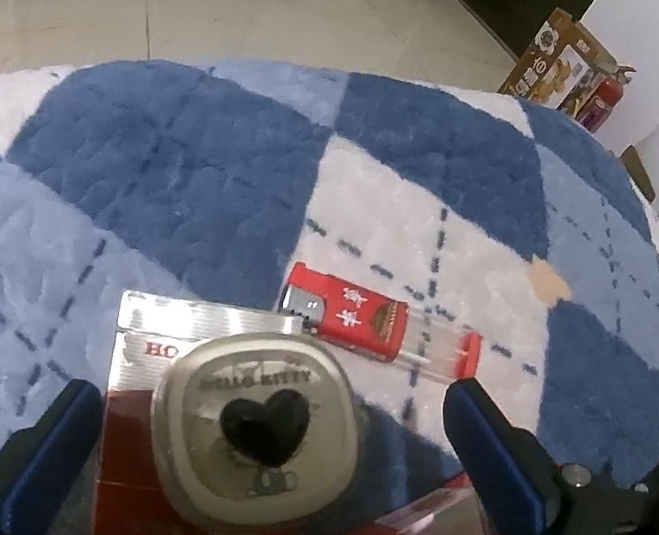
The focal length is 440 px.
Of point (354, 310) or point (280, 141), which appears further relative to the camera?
point (280, 141)

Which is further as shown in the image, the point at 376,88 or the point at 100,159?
the point at 376,88

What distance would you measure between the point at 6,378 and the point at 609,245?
0.316 meters

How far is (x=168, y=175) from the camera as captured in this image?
160 millimetres

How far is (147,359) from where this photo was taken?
0.359ft

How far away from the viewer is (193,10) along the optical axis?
3.432 feet

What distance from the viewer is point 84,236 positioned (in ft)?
0.452

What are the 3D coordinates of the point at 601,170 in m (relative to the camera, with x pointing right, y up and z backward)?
(0.209, 0.071, -0.277)

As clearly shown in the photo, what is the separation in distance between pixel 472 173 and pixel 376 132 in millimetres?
56

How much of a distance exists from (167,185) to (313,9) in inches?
53.65

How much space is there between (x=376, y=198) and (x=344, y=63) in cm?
110.5

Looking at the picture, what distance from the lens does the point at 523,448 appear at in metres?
0.080

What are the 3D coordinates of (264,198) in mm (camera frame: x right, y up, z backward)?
(-25, 27, -170)

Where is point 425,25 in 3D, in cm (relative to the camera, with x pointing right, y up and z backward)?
(39.8, 92.1, -146.8)

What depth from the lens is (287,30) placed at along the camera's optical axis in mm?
1135

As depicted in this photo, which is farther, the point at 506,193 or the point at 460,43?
the point at 460,43

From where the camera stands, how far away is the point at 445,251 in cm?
18.8

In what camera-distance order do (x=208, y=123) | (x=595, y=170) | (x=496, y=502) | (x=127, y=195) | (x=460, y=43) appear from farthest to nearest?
(x=460, y=43) → (x=595, y=170) → (x=208, y=123) → (x=127, y=195) → (x=496, y=502)

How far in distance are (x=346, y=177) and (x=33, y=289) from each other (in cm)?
13.4

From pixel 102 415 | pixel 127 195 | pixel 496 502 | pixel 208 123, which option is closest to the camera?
pixel 496 502

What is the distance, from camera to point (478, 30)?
1654 mm

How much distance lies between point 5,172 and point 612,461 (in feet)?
1.018

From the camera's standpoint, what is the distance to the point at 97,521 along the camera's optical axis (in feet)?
0.289
